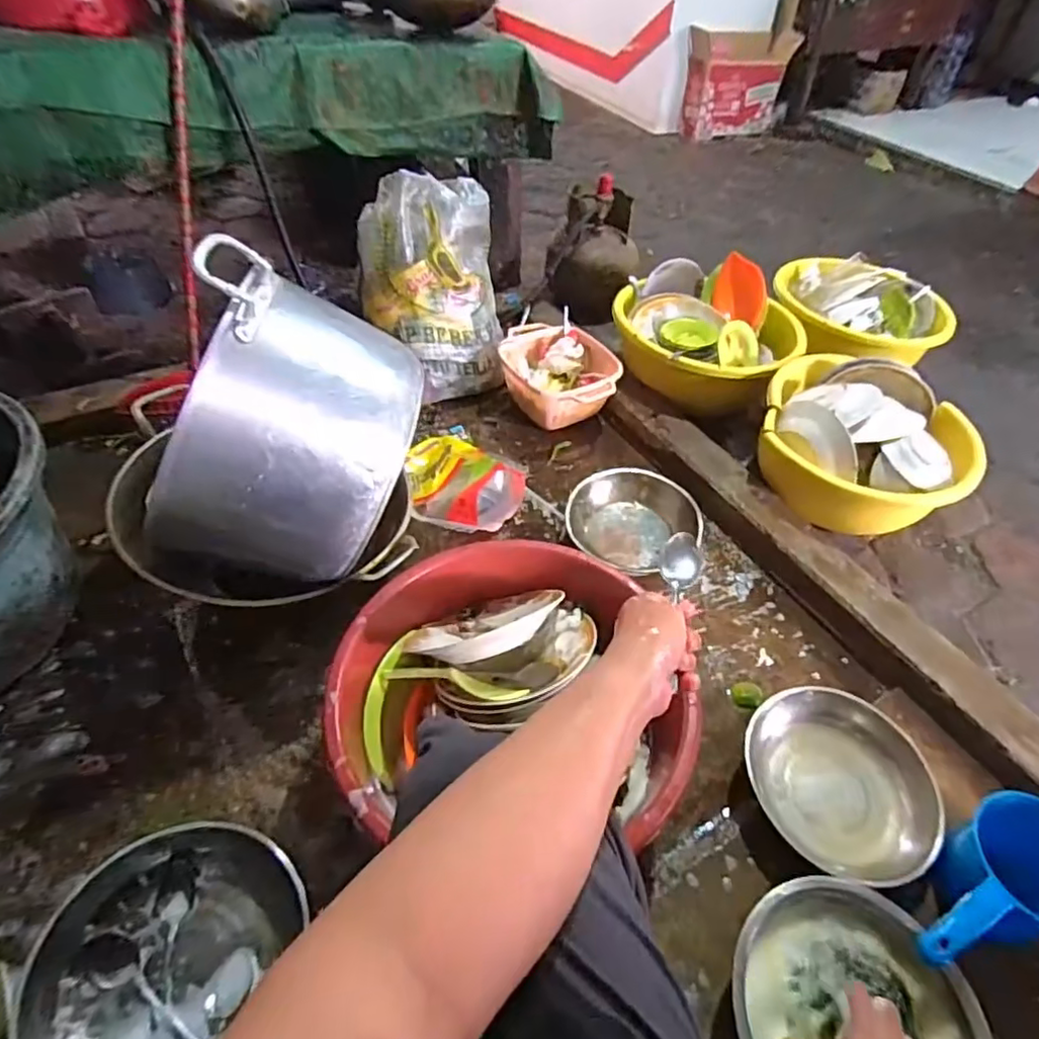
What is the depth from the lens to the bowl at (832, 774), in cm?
79.0
